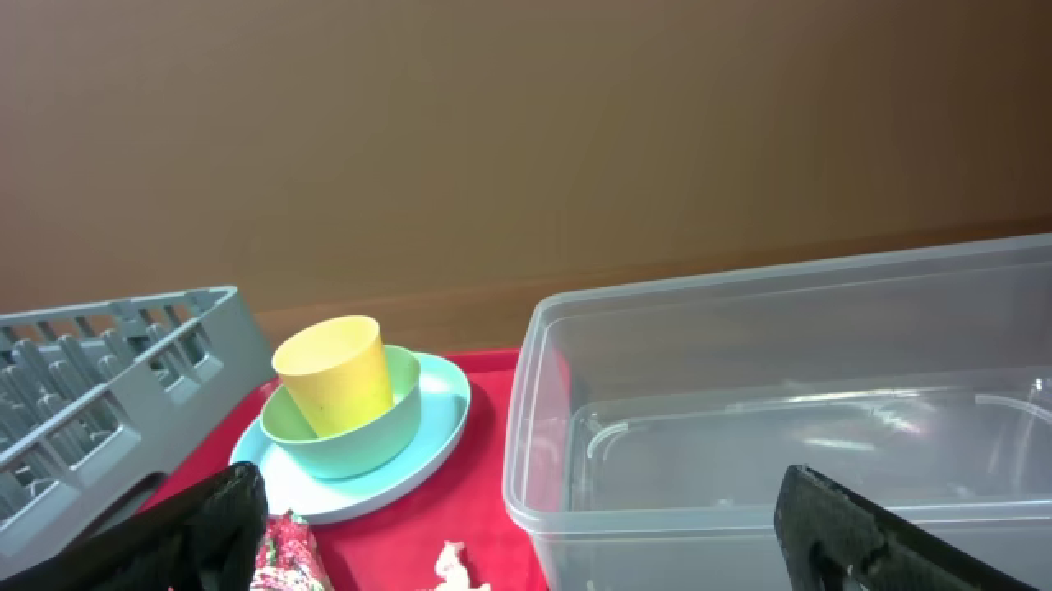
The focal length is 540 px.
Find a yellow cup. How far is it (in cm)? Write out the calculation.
Location: (331, 363)
Edge pixels: (289, 393), (383, 358)
Size in pixels = √((383 − 289)² + (393 − 358)²) = 100 px
Actual size ≈ 6.4 cm
Distance = focal length × actual size / size in pixels = 540 × 6.4 / 100 = 34.6 cm
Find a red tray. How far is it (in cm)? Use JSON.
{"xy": [382, 547], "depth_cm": 31.7}
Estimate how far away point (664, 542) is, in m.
0.192
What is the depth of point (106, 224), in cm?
68.5
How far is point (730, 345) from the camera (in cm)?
34.6
